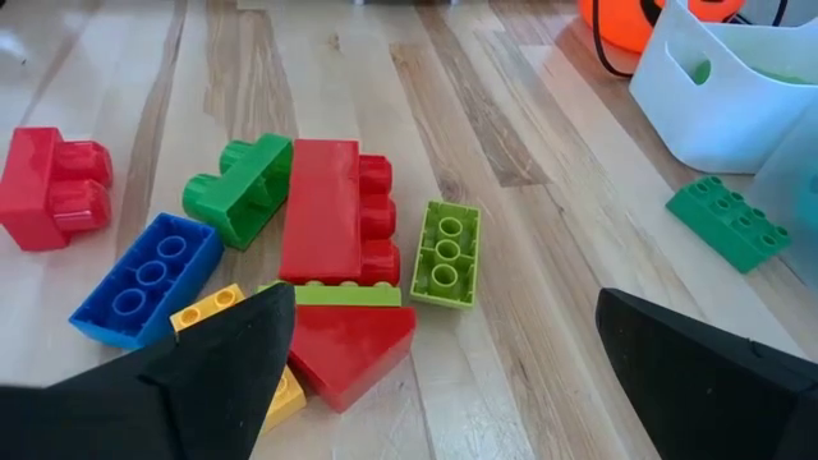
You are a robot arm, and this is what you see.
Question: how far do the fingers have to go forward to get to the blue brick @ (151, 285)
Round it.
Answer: 3 inches

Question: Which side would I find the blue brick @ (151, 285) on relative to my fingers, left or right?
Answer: left

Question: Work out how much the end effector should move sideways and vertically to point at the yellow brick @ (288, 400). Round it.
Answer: 2 inches left, 3 inches down

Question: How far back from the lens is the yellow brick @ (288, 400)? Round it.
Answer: 7 inches

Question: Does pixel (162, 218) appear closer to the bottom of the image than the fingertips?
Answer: no

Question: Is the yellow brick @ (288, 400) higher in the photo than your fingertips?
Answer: no

